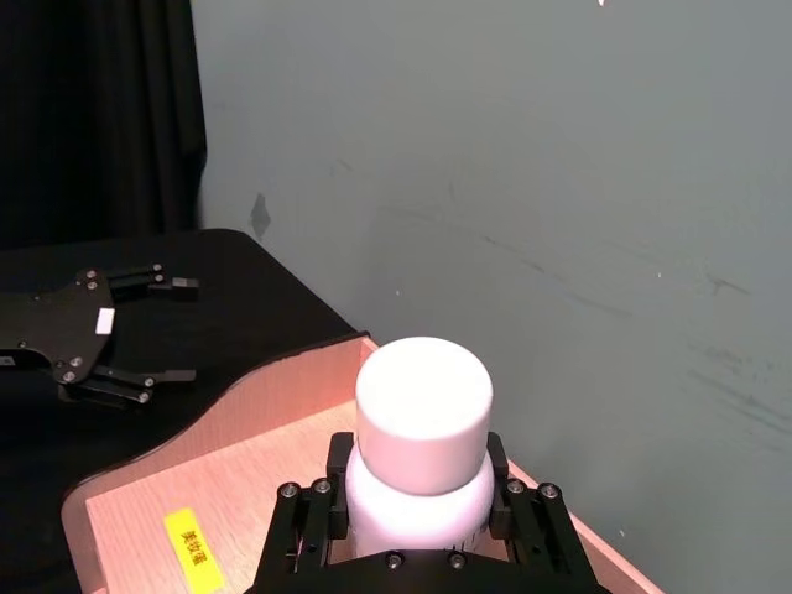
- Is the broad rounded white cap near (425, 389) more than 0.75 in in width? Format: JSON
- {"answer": true}
